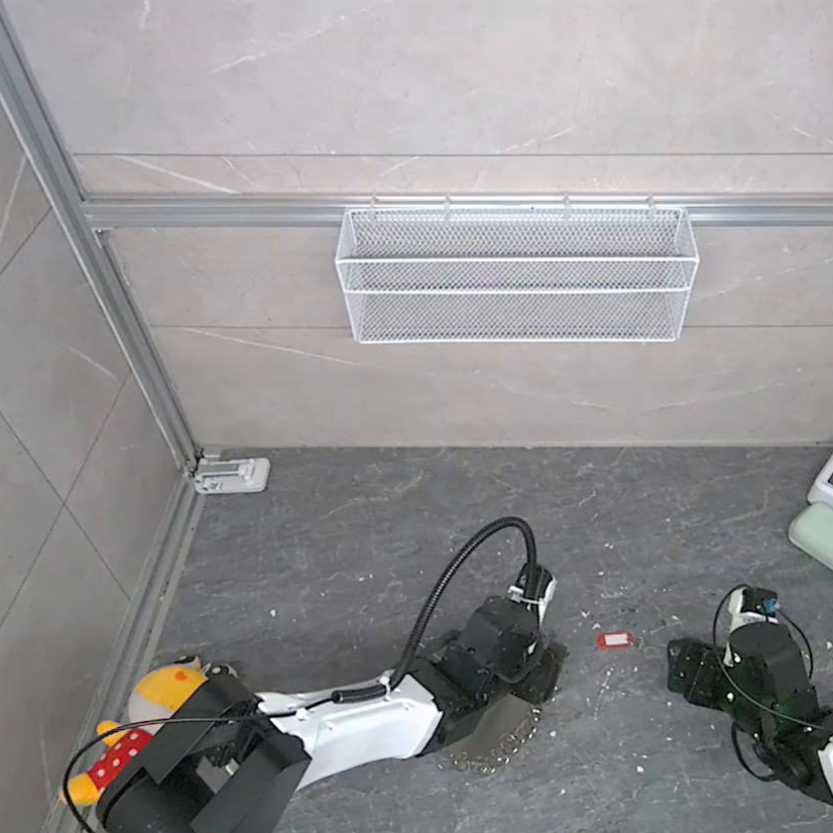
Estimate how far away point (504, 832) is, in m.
0.844
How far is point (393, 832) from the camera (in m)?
0.844
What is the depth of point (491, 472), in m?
1.209
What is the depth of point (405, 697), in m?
0.621
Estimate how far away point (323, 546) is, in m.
1.109
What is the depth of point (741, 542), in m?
1.118
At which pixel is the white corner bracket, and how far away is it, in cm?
(217, 474), 117.7 cm
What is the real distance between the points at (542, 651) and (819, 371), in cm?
69.6
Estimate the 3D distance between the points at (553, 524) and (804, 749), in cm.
54.9
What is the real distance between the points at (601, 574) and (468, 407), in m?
0.354
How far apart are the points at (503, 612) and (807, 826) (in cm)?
46.3
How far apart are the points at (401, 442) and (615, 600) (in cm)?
47.1
